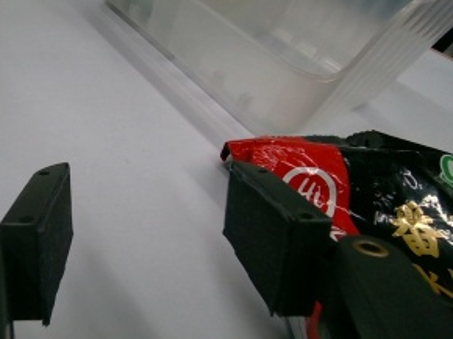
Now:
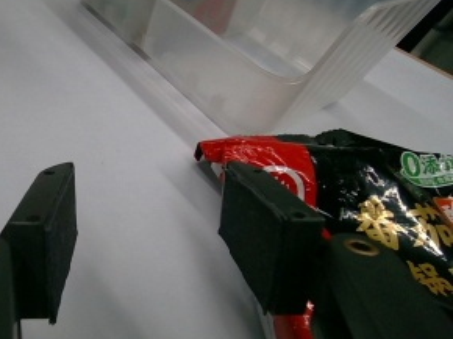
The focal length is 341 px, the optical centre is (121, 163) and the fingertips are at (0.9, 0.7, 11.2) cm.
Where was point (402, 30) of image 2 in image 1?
[439, 31]
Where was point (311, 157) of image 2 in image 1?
[344, 158]
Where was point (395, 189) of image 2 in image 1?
[435, 194]
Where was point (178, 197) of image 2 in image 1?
[205, 198]
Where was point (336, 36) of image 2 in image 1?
[371, 35]
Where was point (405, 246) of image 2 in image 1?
[446, 253]
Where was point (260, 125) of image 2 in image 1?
[287, 126]
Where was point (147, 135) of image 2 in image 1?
[172, 134]
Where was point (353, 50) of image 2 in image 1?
[387, 51]
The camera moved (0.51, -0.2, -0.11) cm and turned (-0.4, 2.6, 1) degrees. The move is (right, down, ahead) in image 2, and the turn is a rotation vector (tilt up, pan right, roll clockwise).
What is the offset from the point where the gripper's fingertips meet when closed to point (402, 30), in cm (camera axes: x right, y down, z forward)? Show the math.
Match in image 1: (439, 31)
Lens distortion: small, but there's too little parallax to triangulate reliably
Depth ≈ 20.4 cm
Right of the camera ≈ 17.0 cm
Down from the camera ≈ -8.1 cm
From the fingertips = (right, down, depth) - fingertips = (17.0, -8.1, 20.4) - (0.9, 0.7, 11.2) = (16.1, -8.8, 9.2) cm
Is that point where the fingertips would close? no
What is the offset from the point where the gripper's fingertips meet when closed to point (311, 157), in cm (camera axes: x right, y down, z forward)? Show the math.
Match in image 1: (344, 158)
Lens distortion: small, but there's too little parallax to triangulate reliably
Depth ≈ 16.5 cm
Right of the camera = (x - centre x) · depth / focal length = (311 - 121) · 16.5 / 341 = 9.2 cm
Down from the camera = (y - centre y) · depth / focal length = (157 - 163) · 16.5 / 341 = -0.3 cm
From the fingertips = (right, down, depth) - fingertips = (9.2, -0.3, 16.5) - (0.9, 0.7, 11.2) = (8.3, -1.0, 5.3) cm
Is that point where the fingertips would close? no
